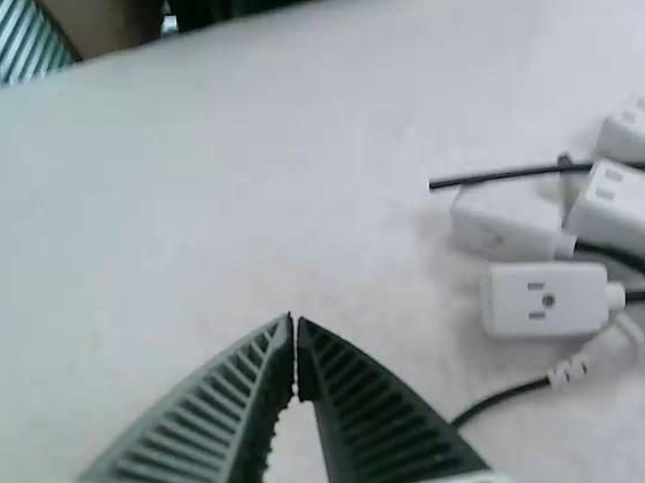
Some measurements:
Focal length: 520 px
Is the spot at (132, 417) less than 30 centimeters out from the lens? Write 1 for yes and 0 for no.
1

Is the spot at (487, 148) in excess of 70 centimeters from the lens? Write 1 for yes and 0 for no.
0

Checking: how far is the spot at (430, 89) from the spot at (525, 357)? In cm, please.
18.8

the spot at (541, 421) or the spot at (529, 204) nearer to camera
spot at (541, 421)

The spot at (525, 357) is how far from the camera? In cm, please.
22.3

At what distance from the camera does the spot at (567, 168) appear? In cm, please.
26.7

What's the distance from my viewpoint to the spot at (430, 89)? In cm, please.
33.6

